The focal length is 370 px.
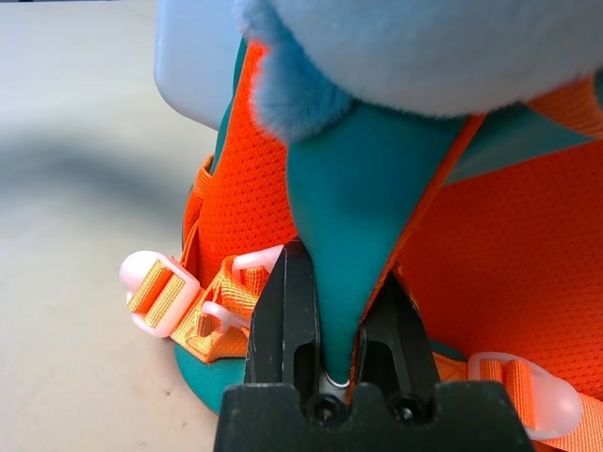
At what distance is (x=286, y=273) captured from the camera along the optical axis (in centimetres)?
9.9

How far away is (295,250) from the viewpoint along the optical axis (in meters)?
0.11

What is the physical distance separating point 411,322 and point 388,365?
0.01 m

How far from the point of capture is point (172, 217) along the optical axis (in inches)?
11.45

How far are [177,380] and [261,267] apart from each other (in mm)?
107

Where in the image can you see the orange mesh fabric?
(250, 188)

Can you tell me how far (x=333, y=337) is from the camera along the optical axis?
8.9 cm

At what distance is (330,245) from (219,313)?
65mm

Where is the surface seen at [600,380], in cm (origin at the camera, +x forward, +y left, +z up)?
(12.9, -10.7, -5.5)

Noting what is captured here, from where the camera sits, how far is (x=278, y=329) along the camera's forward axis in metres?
0.08

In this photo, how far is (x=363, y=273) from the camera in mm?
84

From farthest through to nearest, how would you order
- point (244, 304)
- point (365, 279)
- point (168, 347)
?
1. point (168, 347)
2. point (244, 304)
3. point (365, 279)

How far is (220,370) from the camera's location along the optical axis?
0.481ft

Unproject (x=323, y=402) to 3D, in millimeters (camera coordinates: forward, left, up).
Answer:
(66, -5, -32)

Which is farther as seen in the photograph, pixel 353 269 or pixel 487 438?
pixel 353 269

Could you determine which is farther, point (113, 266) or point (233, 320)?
point (113, 266)

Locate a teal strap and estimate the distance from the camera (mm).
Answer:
[334, 217], 83 mm

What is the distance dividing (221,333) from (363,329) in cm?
6.8

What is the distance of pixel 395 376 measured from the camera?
75 millimetres
